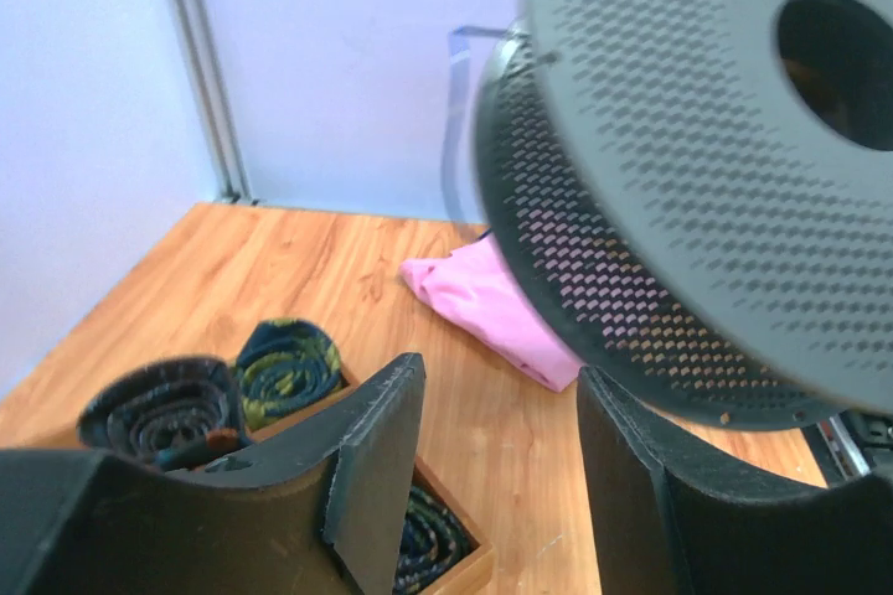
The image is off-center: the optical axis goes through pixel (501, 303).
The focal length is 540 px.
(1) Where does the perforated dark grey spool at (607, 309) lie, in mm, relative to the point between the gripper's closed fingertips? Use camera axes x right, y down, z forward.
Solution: (34, -17, 20)
